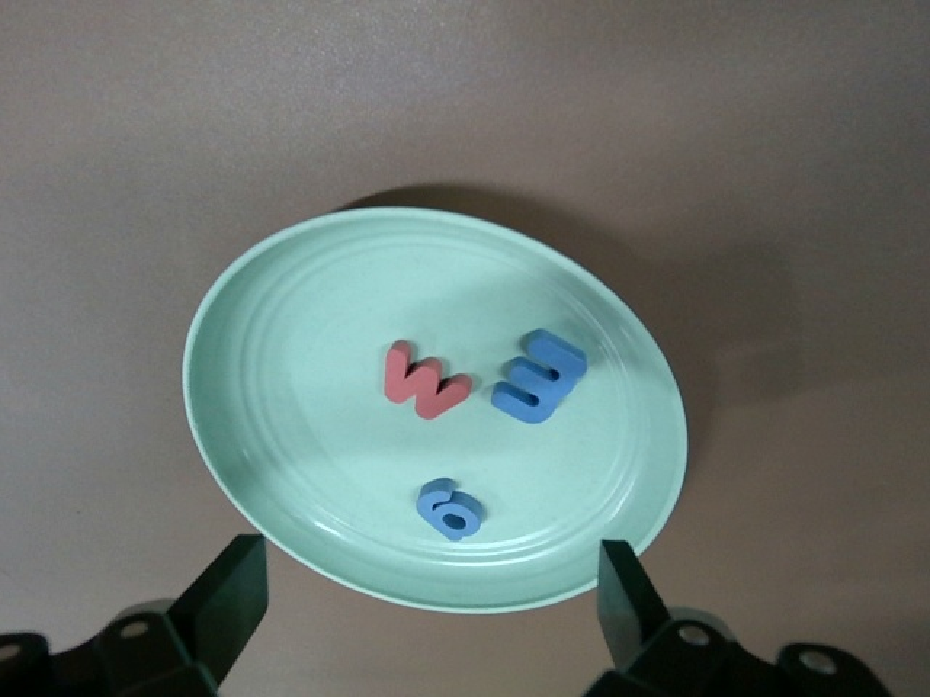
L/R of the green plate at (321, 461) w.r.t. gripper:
Left.
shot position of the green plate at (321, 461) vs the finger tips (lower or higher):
Higher.
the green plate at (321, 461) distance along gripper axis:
103mm.
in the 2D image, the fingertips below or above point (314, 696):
Above.
